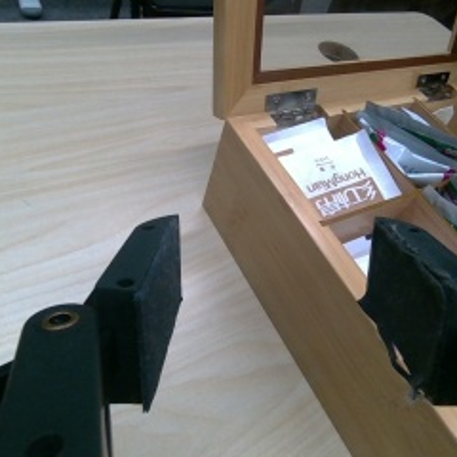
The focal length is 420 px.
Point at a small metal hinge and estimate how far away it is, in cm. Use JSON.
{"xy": [290, 107], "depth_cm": 24.6}
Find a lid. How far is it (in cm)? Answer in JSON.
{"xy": [336, 33], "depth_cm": 50.2}
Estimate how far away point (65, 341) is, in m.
0.06
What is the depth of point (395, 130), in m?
0.25
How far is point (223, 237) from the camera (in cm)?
26.4
